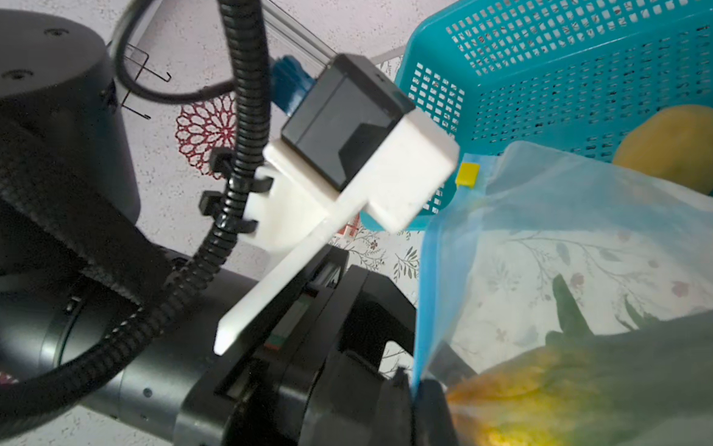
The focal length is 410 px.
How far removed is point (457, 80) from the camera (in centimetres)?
50.7

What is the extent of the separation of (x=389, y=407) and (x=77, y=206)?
9.6cm

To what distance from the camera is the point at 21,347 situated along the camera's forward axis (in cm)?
15.3

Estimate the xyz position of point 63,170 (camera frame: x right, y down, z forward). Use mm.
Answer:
(-74, -14, 116)

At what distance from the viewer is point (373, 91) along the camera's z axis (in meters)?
0.107

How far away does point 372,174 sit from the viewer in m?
0.113

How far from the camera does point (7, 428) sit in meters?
0.093

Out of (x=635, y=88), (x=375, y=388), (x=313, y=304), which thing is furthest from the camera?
(x=635, y=88)

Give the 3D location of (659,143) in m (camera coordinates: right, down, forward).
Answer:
(0.219, -0.053, 0.263)

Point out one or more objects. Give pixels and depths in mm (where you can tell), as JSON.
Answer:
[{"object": "teal mesh basket", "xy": [592, 24]}, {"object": "yellow ridged vegetable", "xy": [517, 423]}, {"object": "yellow potato", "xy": [674, 147], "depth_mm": 255}]

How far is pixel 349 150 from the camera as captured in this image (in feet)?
0.374

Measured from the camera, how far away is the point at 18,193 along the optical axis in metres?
0.111

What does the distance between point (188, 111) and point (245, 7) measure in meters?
0.748

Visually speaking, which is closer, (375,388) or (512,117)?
(375,388)

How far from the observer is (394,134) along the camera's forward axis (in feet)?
0.354

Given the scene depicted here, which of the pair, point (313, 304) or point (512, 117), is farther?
point (512, 117)

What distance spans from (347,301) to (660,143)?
0.257 m

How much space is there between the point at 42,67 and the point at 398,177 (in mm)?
97
